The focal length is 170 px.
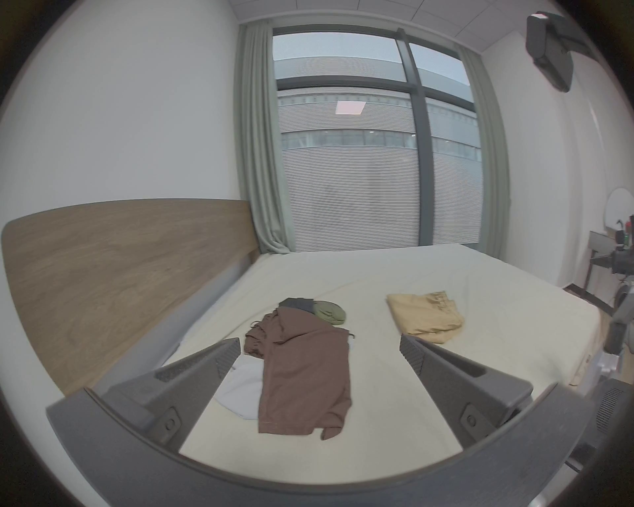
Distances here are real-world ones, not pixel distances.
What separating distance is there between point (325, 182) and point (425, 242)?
1.148m

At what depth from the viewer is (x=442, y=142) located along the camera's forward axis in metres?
1.283

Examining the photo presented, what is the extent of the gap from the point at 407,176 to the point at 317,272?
4.276 ft

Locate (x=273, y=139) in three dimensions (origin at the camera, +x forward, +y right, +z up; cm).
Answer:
(116.8, -33.4, 89.9)

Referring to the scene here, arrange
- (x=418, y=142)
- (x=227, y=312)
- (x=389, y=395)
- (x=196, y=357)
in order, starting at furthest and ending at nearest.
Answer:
(x=418, y=142) > (x=227, y=312) > (x=389, y=395) > (x=196, y=357)

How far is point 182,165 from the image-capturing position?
2.021ft

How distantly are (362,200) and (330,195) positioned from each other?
0.301 metres

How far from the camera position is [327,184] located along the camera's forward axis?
147.0 centimetres

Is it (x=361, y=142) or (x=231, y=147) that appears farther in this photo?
(x=361, y=142)

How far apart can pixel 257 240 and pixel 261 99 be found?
1194mm

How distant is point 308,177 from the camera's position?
4.760 feet

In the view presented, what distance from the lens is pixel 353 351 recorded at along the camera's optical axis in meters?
0.445

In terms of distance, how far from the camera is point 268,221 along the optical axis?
134.1 cm

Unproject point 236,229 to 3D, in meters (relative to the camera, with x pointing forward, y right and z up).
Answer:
(1.070, -0.533, 0.162)

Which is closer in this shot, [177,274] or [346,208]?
[177,274]

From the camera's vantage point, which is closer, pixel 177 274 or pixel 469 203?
pixel 177 274

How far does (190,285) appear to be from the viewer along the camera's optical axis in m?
0.599

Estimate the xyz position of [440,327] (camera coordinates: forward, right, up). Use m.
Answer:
(0.433, 0.382, -0.229)

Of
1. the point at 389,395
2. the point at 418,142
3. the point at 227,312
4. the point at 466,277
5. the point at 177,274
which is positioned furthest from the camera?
the point at 418,142

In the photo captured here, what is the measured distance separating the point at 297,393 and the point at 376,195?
5.210 ft

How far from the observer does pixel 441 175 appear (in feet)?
4.482

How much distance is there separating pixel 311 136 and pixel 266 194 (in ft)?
2.254

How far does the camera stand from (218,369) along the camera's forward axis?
6.7 cm
